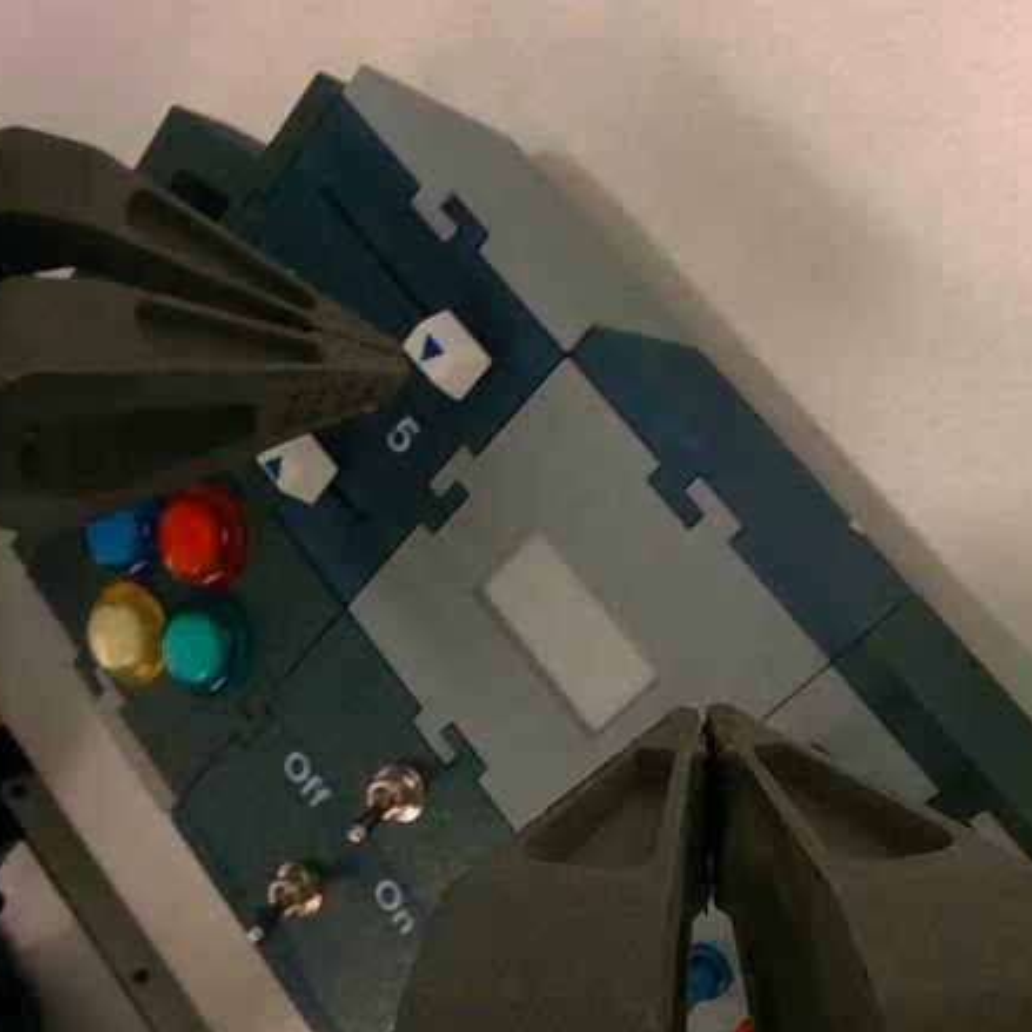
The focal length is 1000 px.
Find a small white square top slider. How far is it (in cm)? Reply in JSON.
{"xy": [443, 346], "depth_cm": 24.4}
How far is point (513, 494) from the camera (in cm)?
25.8
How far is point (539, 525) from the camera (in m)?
0.256
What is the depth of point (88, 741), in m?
0.462
